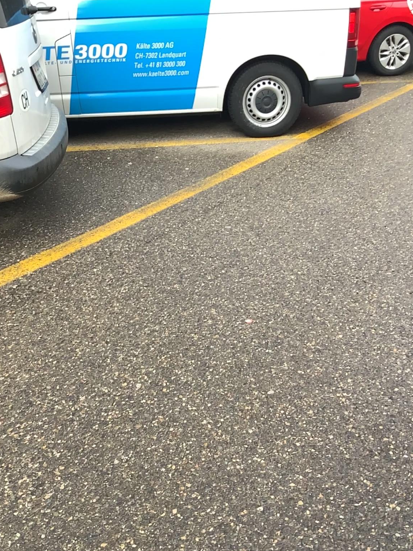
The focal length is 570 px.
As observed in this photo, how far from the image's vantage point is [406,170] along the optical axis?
4397mm

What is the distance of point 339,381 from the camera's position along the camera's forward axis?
2.28 m

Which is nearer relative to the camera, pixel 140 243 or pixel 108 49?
pixel 140 243

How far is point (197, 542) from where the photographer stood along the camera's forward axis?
1.64 metres

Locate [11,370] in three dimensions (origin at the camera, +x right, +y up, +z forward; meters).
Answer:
(-0.81, -0.39, 2.38)

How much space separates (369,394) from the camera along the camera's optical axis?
2.20 meters

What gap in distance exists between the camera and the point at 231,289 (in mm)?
2932

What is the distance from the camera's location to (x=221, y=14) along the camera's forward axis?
188 inches

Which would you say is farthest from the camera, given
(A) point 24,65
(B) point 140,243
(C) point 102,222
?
(C) point 102,222

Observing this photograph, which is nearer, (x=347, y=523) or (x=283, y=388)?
(x=347, y=523)

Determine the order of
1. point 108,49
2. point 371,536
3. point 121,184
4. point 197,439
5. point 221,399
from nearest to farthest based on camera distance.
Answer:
point 371,536, point 197,439, point 221,399, point 121,184, point 108,49

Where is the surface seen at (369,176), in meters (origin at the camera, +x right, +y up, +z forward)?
(1.23, 0.75, 4.32)

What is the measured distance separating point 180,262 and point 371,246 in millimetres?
1116

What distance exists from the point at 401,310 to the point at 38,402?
1682 mm

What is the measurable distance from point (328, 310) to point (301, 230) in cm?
91

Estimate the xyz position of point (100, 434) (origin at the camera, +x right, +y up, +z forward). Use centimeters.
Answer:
(-38, -57, 204)

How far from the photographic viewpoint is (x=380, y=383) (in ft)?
7.38

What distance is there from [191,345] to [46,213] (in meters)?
1.78

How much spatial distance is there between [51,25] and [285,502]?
424 cm

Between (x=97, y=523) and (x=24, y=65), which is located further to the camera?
(x=24, y=65)

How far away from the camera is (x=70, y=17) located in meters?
4.65

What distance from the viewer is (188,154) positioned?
192 inches

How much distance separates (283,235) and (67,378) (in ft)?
5.50
